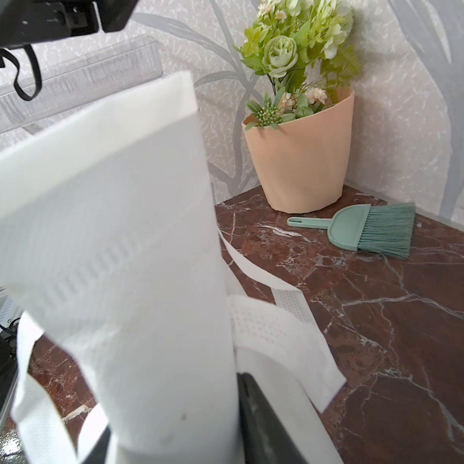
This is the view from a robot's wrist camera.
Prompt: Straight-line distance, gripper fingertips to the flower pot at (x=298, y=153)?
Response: ~442 mm

